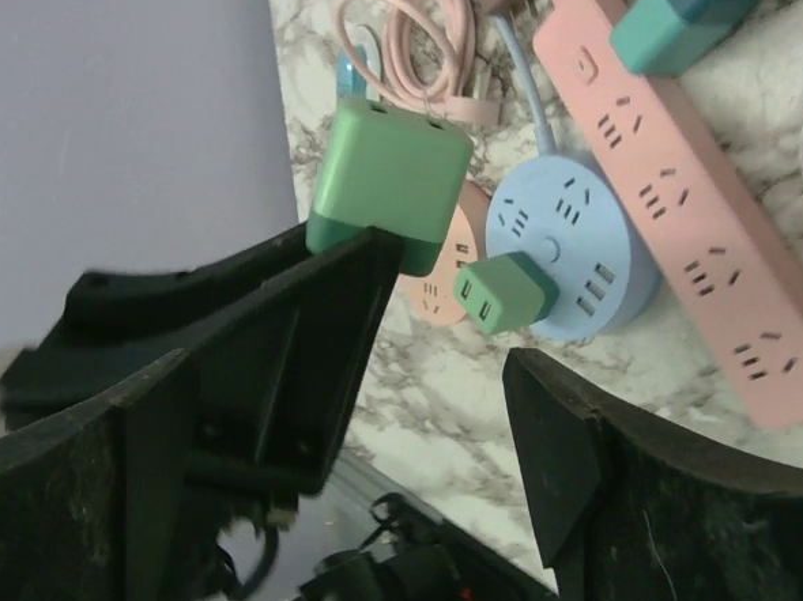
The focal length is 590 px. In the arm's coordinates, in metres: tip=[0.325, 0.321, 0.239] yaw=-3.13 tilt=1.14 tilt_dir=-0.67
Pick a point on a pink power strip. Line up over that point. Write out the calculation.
Pink power strip: at (787, 356)
Spot straight below the gripper: (760, 266)
Offset right in the image ≈ 0.016 m
Offset up in the image ≈ -0.036 m
Image right, in the arm's axes = (cos(yaw), sin(yaw)) = (cos(-3.13), sin(-3.13)) = (-1.000, -0.012)
Image up, in the arm's axes = (-sin(yaw), cos(yaw)) = (0.012, -1.000)
Move = offset right · image right + offset up · image up = 0.016 · (-1.000, -0.012) + (-0.036) · (0.012, -1.000) = (-0.016, 0.036) m
Target = tip + move = (0.325, 0.321) + (-0.016, 0.036) = (0.309, 0.357) m
Distance to move = √((-0.016)² + 0.036²) = 0.039 m
Already lined up (within 0.02 m)? 0.039 ≥ 0.02, so no
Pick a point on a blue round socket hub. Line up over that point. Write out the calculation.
Blue round socket hub: at (558, 220)
Spot straight below the gripper: (760, 266)
Offset right in the image ≈ -0.108 m
Offset up in the image ≈ 0.006 m
Image right, in the arm's axes = (cos(yaw), sin(yaw)) = (cos(-3.13), sin(-3.13)) = (-1.000, -0.012)
Image up, in the arm's axes = (-sin(yaw), cos(yaw)) = (0.012, -1.000)
Move = offset right · image right + offset up · image up = -0.108 · (-1.000, -0.012) + 0.006 · (0.012, -1.000) = (0.108, -0.005) m
Target = tip + move = (0.325, 0.321) + (0.108, -0.005) = (0.433, 0.316) m
Distance to move = √(0.108² + (-0.005)²) = 0.108 m
Already lined up (within 0.02 m)? 0.108 ≥ 0.02, so no
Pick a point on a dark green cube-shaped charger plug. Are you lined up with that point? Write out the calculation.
Dark green cube-shaped charger plug: at (399, 152)
Spot straight below the gripper: (760, 266)
Offset right in the image ≈ -0.020 m
Offset up in the image ≈ 0.050 m
Image right, in the arm's axes = (cos(yaw), sin(yaw)) = (cos(-3.13), sin(-3.13)) = (-1.000, -0.012)
Image up, in the arm's axes = (-sin(yaw), cos(yaw)) = (0.012, -1.000)
Move = offset right · image right + offset up · image up = -0.020 · (-1.000, -0.012) + 0.050 · (0.012, -1.000) = (0.021, -0.050) m
Target = tip + move = (0.325, 0.321) + (0.021, -0.050) = (0.346, 0.271) m
Distance to move = √(0.021² + (-0.050)²) = 0.054 m
Lined up (within 0.02 m)? 0.054 ≥ 0.02, so no
